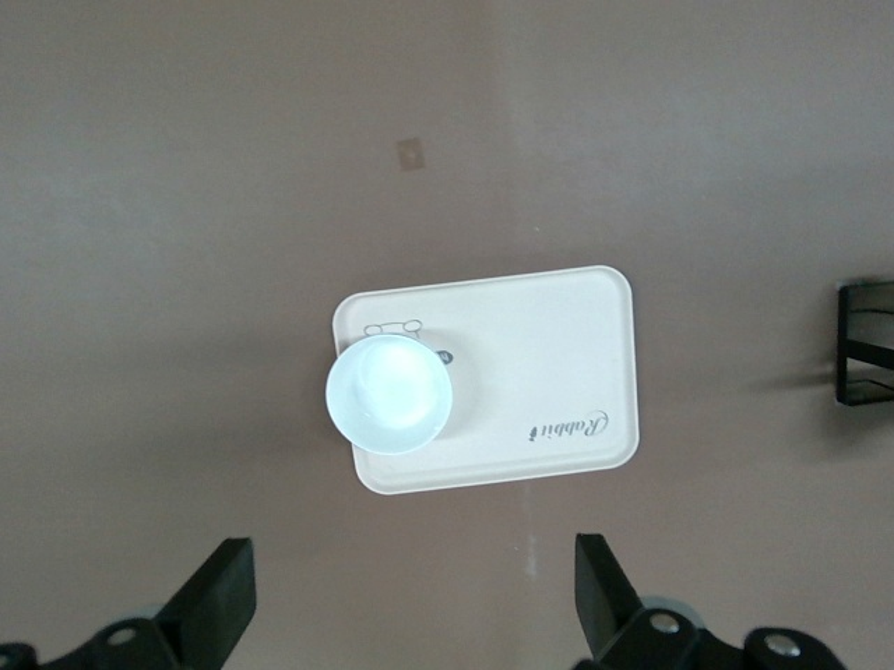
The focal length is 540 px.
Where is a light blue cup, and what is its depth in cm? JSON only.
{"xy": [389, 391], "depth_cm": 55.8}
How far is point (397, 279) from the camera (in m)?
0.553
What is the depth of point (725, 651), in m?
0.104
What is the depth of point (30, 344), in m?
0.556
